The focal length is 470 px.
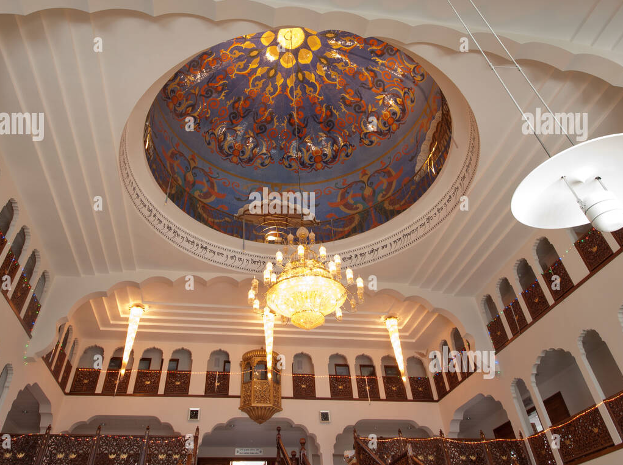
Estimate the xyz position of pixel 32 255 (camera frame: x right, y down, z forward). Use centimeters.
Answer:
(-453, 37, 735)

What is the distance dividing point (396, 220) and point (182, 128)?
14.4 ft

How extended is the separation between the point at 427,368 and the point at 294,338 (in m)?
3.35

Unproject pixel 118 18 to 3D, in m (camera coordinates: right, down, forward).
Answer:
(-2.03, -2.26, 4.82)

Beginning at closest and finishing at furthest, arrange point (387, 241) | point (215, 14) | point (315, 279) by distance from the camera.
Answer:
1. point (215, 14)
2. point (315, 279)
3. point (387, 241)

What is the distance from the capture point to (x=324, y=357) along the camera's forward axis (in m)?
11.2

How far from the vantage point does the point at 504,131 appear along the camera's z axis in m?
6.36

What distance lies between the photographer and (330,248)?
9230mm

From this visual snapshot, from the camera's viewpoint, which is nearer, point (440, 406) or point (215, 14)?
point (215, 14)

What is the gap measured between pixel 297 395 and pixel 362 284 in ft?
17.0

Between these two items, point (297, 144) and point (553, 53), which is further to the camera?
point (297, 144)

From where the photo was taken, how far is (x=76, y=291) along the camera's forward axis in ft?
26.4

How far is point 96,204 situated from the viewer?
22.2ft

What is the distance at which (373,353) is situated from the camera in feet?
37.8

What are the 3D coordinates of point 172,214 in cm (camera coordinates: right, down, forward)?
(-246, -32, 817)

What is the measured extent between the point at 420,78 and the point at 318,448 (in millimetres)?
7575

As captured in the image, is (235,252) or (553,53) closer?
(553,53)

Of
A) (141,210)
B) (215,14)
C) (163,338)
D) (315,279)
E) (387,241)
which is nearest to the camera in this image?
(215,14)

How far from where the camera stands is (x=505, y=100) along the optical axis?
6.01 m

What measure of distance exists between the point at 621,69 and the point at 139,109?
563 cm

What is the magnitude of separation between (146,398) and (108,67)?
719 cm

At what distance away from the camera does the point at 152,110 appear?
314 inches

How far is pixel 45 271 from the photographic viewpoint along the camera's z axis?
7762mm
